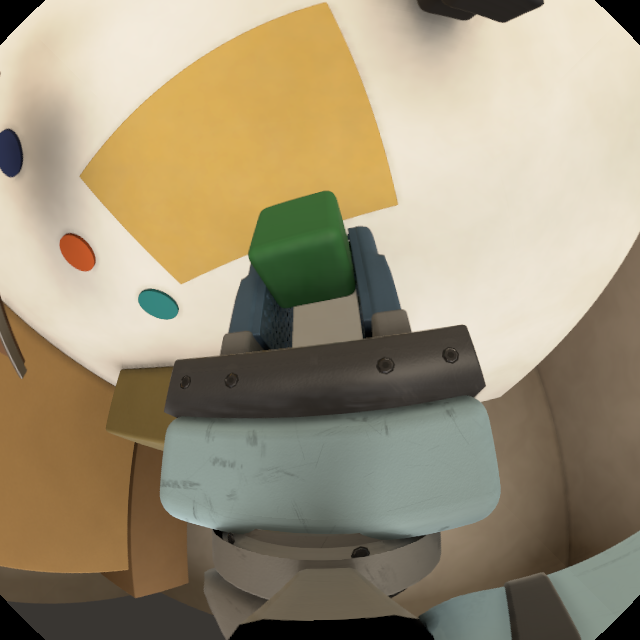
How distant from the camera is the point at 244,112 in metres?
0.176

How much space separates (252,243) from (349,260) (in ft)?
0.116

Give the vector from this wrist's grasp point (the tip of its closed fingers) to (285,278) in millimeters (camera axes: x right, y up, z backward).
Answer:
(-12, -14, 37)

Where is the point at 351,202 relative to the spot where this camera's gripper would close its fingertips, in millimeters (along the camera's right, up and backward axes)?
(37, 105, -139)

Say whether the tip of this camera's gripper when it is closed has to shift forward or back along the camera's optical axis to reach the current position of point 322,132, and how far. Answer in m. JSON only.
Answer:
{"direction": "forward", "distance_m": 0.072}

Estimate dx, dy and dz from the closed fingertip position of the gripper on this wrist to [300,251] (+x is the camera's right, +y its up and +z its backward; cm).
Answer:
(-0.5, -0.7, 4.7)

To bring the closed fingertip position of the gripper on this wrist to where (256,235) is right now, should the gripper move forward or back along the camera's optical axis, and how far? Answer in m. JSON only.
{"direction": "back", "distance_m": 0.041}

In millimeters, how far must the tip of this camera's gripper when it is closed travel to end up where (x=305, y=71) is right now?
191

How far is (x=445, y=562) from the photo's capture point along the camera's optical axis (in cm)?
127.7

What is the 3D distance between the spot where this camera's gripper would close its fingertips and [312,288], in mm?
37

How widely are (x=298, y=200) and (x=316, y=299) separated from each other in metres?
0.041

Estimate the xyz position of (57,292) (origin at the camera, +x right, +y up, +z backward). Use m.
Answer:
(-0.587, 0.062, -0.348)

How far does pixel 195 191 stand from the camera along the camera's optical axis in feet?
0.792

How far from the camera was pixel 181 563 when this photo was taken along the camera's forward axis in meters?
0.997

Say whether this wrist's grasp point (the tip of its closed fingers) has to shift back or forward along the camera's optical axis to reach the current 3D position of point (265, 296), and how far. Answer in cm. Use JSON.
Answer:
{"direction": "back", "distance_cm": 3.2}

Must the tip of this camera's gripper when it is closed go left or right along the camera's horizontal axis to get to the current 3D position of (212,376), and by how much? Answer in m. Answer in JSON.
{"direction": "left", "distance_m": 0.032}

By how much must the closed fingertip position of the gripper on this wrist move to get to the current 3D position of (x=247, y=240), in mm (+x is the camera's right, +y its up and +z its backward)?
(-92, 73, -178)

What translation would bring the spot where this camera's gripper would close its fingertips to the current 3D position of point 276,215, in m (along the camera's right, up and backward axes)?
(-0.016, 0.011, 0.037)

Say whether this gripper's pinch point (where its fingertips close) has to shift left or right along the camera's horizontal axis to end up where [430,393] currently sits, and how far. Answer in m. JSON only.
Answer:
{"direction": "right", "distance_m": 0.028}

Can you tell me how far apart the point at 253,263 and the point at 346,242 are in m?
0.036
